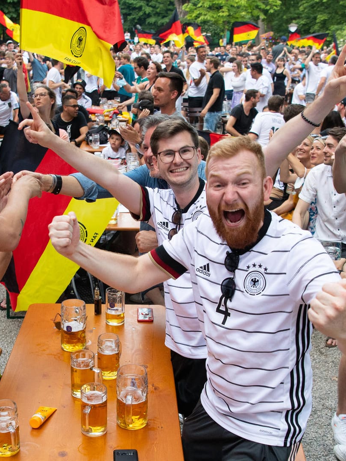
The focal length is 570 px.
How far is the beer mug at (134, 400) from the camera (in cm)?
230.3
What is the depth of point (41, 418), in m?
2.336
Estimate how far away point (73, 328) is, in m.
2.936
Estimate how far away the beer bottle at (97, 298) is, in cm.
336.7
